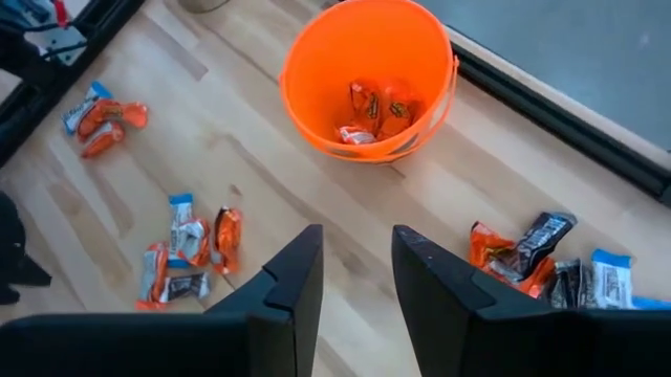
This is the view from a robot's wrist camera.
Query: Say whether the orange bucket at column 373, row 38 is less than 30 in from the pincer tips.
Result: yes
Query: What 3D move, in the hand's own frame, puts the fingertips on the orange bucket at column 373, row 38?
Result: right by 1.2 in, up by 3.0 in, forward by 10.7 in
